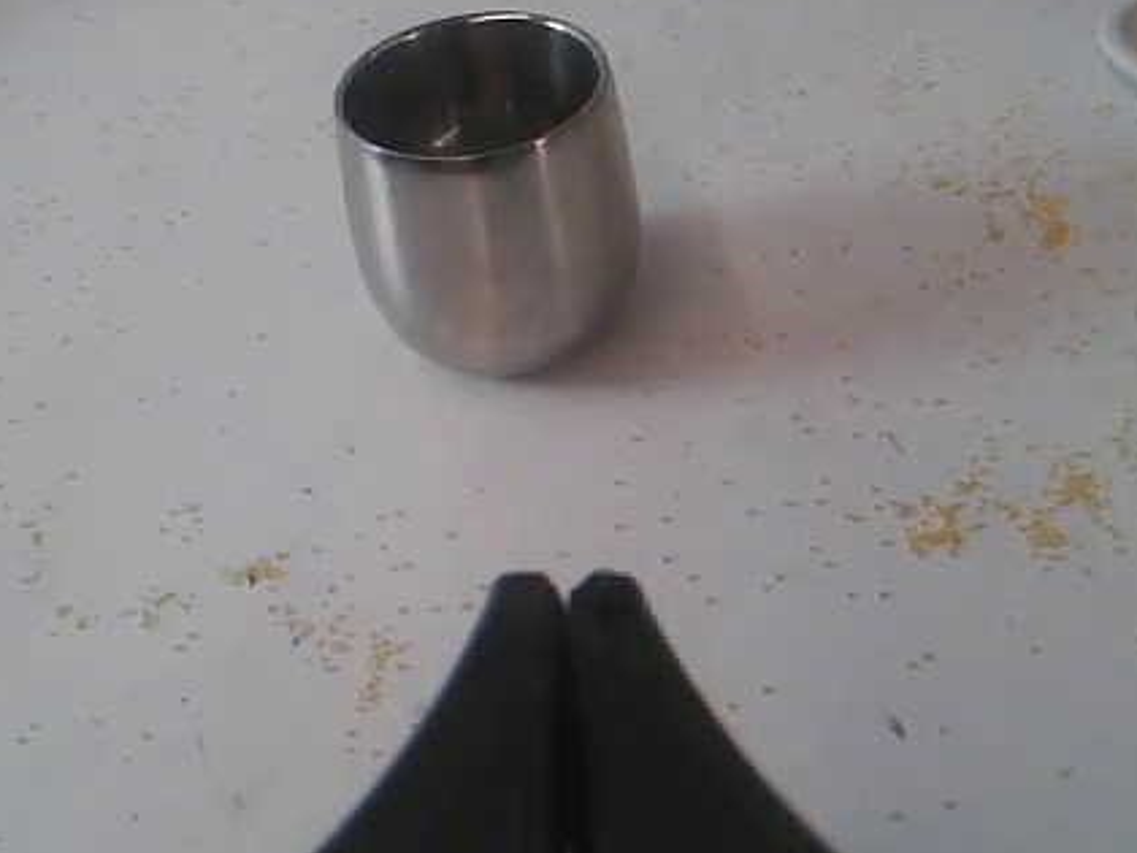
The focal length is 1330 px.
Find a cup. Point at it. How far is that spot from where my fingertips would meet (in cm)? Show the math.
Where the fingertips would meet: pixel (563, 672), depth ≈ 12.0 cm
Cup: pixel (491, 188), depth ≈ 30.5 cm
Forward = object depth − fingertip depth = 30.5 − 12.0 = 18.5 cm
Right of the fingertips ≈ -1.4 cm
Down from the fingertips ≈ -6.1 cm
Straight-line distance = √(forward² + right² + down²) = √(18.5² + (-1.4)² + (-6.1)²) = 19.5 cm
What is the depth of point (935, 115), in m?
0.421
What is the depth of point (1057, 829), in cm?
24.6
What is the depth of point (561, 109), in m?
0.345
